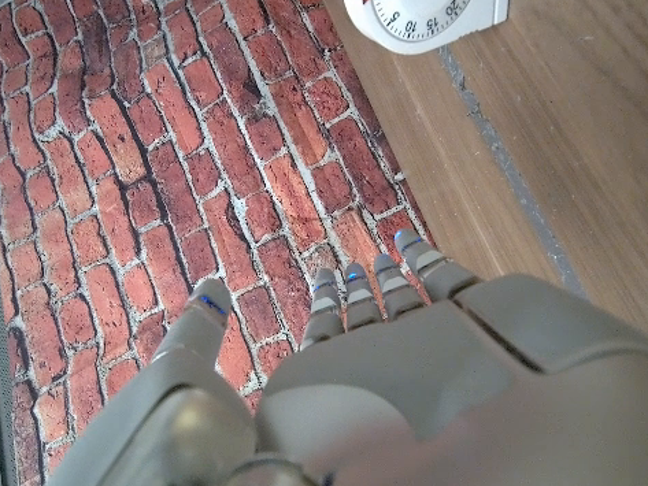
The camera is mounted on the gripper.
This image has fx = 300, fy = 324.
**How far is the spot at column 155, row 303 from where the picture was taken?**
0.555m

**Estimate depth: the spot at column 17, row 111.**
0.669m

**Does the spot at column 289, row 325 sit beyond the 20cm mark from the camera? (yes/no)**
yes

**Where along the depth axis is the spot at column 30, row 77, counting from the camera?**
0.693m

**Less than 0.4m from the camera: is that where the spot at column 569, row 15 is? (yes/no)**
yes

